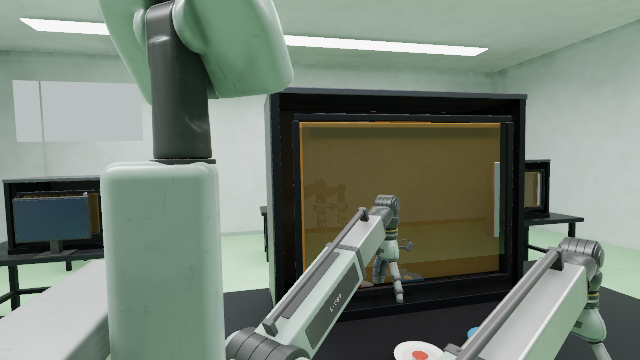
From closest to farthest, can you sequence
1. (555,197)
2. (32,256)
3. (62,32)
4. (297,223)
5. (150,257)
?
(150,257) < (297,223) < (32,256) < (62,32) < (555,197)

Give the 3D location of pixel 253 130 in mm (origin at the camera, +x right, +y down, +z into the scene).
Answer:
(-1330, -990, 6461)

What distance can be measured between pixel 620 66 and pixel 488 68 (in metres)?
2.496

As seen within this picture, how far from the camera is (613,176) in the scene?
16.997 feet

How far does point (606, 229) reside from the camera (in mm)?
5308

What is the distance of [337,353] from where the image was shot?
47.06 inches

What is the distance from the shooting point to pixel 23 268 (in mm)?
4655

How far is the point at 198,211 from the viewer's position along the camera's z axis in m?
0.332

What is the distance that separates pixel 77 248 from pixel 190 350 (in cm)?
310.1

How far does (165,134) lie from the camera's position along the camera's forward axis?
13.09 inches

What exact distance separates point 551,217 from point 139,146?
6.559 m

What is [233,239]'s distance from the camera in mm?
6156

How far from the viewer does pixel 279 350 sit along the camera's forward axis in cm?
53.5

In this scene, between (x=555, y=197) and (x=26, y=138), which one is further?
(x=555, y=197)

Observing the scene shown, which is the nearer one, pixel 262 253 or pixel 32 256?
pixel 32 256

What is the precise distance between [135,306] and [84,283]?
0.167 m

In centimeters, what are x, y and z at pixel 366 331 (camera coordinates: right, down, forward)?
(19.4, 63.1, 134.5)

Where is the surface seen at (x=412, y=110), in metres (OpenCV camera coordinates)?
(0.529, -0.397, 1.846)

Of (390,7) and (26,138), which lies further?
(26,138)

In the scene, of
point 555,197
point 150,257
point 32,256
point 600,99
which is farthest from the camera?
point 555,197

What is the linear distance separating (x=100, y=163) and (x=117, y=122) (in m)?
0.809

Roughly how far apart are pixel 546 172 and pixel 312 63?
4.602 meters

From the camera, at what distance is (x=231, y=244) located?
5.780m
